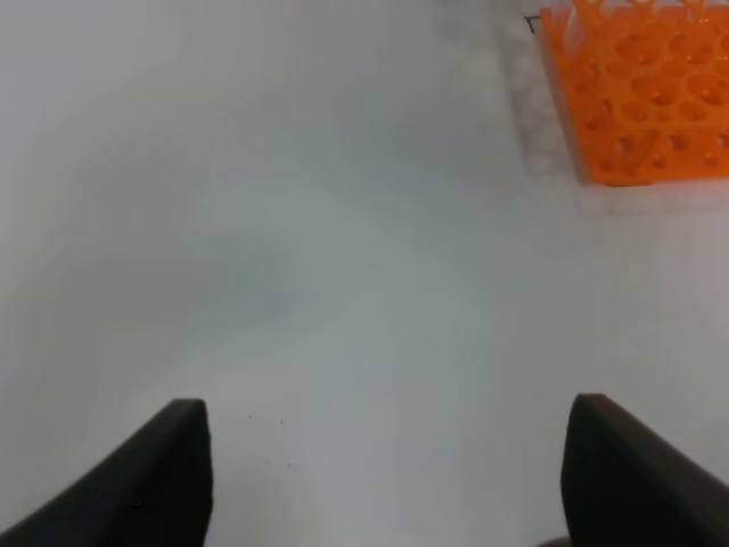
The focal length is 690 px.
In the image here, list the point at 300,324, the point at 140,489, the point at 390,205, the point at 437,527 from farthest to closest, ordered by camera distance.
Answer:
the point at 390,205
the point at 300,324
the point at 437,527
the point at 140,489

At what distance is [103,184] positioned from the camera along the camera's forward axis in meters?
0.425

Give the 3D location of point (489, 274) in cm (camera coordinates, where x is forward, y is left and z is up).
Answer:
(40.9, -7.0, 0.2)

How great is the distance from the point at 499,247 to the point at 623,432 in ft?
1.051

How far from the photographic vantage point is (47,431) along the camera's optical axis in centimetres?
33.9

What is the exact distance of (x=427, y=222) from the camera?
427 millimetres

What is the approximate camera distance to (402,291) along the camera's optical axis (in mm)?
398

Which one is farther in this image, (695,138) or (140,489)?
(695,138)

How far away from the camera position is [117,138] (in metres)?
0.445

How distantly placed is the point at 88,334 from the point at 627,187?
33.9 centimetres

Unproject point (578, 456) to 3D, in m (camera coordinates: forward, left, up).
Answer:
(0.117, -0.035, -0.030)

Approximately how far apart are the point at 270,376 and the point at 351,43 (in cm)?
26.9

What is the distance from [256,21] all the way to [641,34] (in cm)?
26.8

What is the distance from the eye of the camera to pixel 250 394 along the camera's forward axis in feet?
1.166

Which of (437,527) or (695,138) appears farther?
(695,138)

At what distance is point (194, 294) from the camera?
38.7 centimetres

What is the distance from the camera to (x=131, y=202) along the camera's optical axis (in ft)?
1.376

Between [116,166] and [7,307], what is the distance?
0.359ft

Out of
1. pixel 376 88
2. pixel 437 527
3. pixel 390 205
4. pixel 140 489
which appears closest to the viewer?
pixel 140 489

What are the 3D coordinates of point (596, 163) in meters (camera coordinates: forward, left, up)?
(0.448, -0.145, 0.074)

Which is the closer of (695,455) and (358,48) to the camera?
(695,455)

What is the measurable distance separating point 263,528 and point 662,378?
225mm

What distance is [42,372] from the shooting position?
1.166ft
